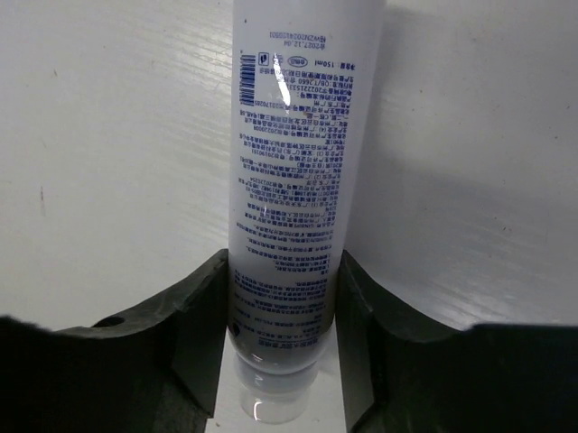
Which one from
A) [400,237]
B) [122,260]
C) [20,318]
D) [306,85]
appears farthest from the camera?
[20,318]

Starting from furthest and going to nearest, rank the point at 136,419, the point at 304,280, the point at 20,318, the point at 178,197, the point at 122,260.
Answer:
the point at 20,318 → the point at 122,260 → the point at 178,197 → the point at 304,280 → the point at 136,419

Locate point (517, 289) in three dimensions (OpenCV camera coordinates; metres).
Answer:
(0.084, 0.029, 0.134)

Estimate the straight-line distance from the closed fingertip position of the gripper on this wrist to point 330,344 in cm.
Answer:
5.0

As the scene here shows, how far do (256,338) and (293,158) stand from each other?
0.208 feet

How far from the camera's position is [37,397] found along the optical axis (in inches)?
1.64

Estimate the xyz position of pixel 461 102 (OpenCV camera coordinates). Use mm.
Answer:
(55, -38, 118)

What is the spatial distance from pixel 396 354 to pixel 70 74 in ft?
0.568

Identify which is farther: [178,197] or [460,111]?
[178,197]

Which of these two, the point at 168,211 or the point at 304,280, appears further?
the point at 168,211

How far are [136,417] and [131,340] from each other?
0.019 m

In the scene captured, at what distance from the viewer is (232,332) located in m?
0.130

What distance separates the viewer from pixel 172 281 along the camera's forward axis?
0.178m

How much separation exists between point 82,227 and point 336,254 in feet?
0.460

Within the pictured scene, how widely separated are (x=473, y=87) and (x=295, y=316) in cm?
9.5

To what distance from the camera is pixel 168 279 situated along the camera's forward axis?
178 millimetres

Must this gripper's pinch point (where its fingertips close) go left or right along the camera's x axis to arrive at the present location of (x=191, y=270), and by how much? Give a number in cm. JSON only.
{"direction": "left", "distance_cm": 4.6}

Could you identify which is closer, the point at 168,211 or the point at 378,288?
the point at 378,288

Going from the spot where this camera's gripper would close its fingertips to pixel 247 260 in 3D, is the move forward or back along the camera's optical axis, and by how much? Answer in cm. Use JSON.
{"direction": "back", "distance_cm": 3.5}

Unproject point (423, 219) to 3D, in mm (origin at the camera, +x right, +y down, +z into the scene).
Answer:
(48, 2, 135)

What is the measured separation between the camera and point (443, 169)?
0.127m

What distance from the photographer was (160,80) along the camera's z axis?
14.4 cm

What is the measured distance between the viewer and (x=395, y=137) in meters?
0.127

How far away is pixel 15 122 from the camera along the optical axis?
0.171 meters

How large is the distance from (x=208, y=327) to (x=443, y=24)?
0.391ft

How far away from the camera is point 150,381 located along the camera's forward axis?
0.064 m

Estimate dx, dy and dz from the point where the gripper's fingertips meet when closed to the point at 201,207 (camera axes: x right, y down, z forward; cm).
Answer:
(-3.7, -2.2, 1.0)
